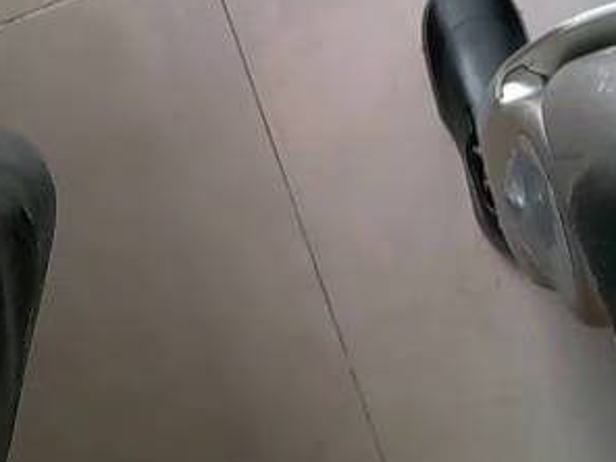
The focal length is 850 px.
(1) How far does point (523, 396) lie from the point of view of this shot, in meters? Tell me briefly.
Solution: About 0.689 m from the camera.
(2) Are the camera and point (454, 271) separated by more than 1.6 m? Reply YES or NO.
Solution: NO
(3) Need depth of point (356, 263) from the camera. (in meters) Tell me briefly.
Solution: I'd estimate 0.675 m.
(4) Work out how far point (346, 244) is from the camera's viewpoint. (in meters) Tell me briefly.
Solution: Around 0.672 m.
